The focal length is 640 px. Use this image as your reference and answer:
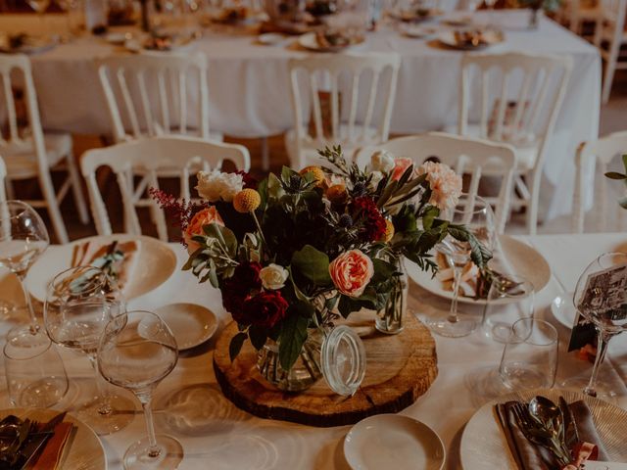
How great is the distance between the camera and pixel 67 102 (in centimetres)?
278

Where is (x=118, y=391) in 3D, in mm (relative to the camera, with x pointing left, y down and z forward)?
(330, 264, 1073)

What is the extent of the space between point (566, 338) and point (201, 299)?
0.72 m

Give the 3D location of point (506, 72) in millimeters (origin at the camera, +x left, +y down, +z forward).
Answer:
(-733, -615, 2410)

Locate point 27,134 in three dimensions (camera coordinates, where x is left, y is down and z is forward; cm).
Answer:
(125, -44, 278)

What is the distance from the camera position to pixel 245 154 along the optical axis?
1.61 metres

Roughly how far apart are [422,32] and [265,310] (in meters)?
2.60

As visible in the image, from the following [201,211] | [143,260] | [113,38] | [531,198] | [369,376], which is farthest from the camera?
[113,38]

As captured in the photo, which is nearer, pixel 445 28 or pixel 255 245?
pixel 255 245

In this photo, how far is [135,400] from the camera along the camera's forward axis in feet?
3.44

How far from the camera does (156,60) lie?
2402mm

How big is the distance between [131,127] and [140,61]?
1.76ft

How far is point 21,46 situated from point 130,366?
2.37 metres

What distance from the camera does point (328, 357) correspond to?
3.07ft

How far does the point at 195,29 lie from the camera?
10.6 ft

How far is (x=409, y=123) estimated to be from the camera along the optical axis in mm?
2918

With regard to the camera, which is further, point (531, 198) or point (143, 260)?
point (531, 198)

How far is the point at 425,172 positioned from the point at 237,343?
1.27 feet

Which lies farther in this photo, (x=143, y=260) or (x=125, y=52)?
(x=125, y=52)

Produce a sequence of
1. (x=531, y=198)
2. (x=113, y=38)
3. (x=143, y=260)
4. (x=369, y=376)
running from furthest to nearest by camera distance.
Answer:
(x=113, y=38) > (x=531, y=198) > (x=143, y=260) > (x=369, y=376)

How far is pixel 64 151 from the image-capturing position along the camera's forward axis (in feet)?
9.17

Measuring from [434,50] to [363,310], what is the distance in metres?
1.97

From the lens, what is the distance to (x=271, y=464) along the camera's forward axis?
938 mm
